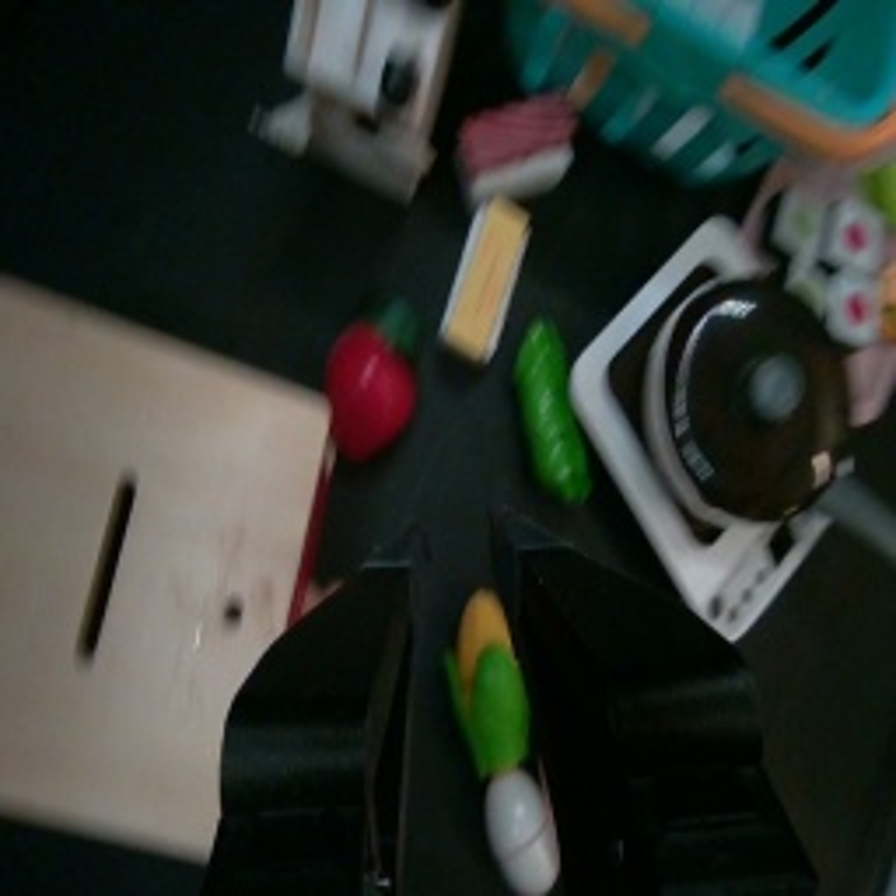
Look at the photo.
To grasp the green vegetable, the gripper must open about 1 inch.
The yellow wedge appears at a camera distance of 13 inches.
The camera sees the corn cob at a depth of 12 inches.
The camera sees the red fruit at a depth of 12 inches.
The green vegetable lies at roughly 13 inches from the camera.
